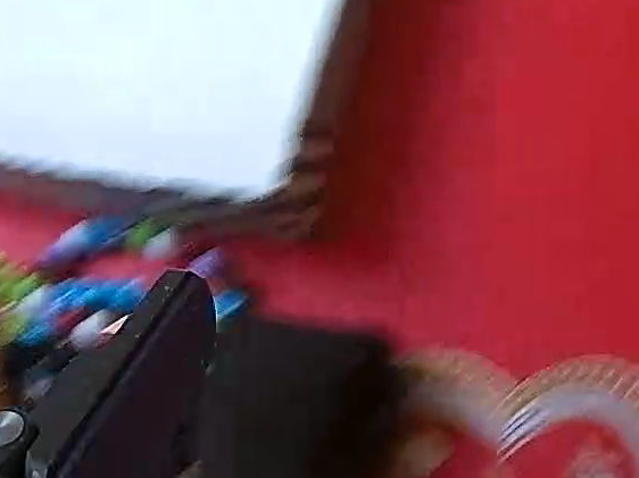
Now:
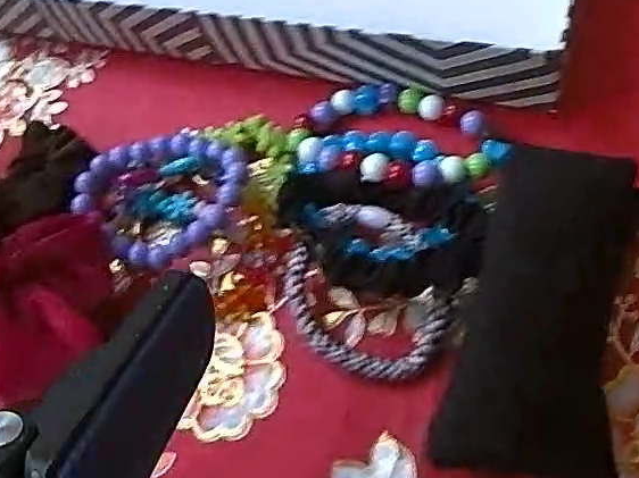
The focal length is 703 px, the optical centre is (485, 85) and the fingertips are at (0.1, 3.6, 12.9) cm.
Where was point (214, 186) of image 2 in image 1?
out of view
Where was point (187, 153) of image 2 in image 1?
out of view
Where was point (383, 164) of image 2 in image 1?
[103, 325]
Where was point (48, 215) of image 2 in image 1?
out of view
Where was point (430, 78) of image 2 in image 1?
[150, 216]
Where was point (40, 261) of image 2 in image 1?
out of view
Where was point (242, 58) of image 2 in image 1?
out of view
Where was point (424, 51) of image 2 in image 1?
[131, 191]
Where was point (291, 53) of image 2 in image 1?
[25, 183]
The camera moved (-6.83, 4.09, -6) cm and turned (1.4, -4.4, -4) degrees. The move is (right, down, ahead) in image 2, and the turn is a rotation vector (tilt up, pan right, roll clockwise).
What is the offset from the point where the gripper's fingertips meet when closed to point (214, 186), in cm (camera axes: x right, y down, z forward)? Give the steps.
In image 1: out of view, so can't triangulate
Depth by eye ≈ 25.7 cm
Right of the camera ≈ -10.5 cm
Down from the camera ≈ 3.9 cm
From the fingertips = (right, down, depth) - fingertips = (-10.5, 3.9, 25.7) - (0.1, 3.6, 12.9) = (-10.6, 0.3, 12.8) cm
Between the fingers? no
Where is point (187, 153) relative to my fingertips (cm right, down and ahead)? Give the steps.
In image 1: out of view, so can't triangulate
Depth by eye ≈ 25.8 cm
Right of the camera ≈ -11.7 cm
Down from the camera ≈ 2.7 cm
From the fingertips = (right, down, depth) - fingertips = (-11.7, 2.7, 25.8) - (0.1, 3.6, 12.9) = (-11.8, -0.9, 12.9) cm
Between the fingers? no
